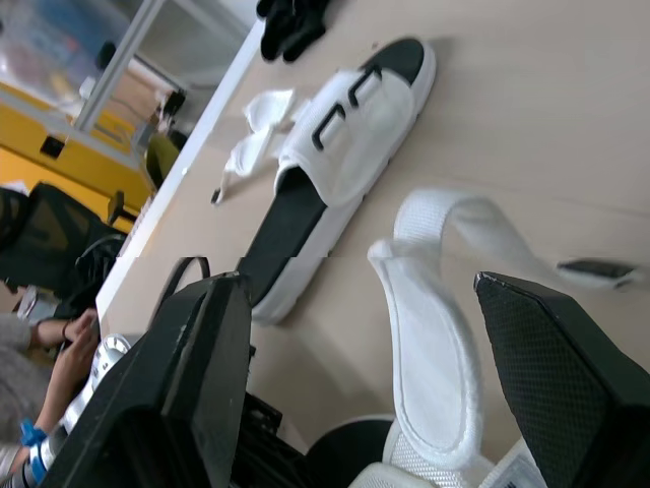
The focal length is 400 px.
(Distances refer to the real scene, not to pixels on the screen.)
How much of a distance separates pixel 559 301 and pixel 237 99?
0.691m

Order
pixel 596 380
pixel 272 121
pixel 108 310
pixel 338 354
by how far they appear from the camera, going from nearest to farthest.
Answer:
pixel 596 380 → pixel 338 354 → pixel 272 121 → pixel 108 310

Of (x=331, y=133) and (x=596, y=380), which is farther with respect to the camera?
(x=331, y=133)

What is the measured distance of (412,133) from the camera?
1.010ft

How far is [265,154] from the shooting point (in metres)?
0.373

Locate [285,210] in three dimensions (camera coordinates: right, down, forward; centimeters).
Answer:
(-3.3, -2.8, 32.0)

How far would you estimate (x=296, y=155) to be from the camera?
267 mm

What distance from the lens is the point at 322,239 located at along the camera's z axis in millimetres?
281

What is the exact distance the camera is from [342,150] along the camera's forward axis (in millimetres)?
270

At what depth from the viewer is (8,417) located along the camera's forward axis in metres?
0.881

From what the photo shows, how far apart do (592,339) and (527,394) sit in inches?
0.79

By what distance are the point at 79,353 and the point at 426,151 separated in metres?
0.692

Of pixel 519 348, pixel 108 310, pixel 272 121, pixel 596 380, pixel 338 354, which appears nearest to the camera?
pixel 596 380

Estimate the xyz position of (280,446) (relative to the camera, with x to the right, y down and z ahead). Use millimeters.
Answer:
(-26, 112, 221)

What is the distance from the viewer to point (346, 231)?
0.307m

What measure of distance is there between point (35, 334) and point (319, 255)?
1.029m

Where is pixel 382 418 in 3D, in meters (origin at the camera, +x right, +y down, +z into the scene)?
(0.029, 0.090, 0.206)

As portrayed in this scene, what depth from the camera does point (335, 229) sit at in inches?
11.11

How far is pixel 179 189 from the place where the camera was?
0.695 metres

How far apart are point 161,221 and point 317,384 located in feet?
1.739

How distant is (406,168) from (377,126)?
0.137ft

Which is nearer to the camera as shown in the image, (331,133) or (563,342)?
(563,342)

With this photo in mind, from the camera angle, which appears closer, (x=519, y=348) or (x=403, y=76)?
(x=519, y=348)
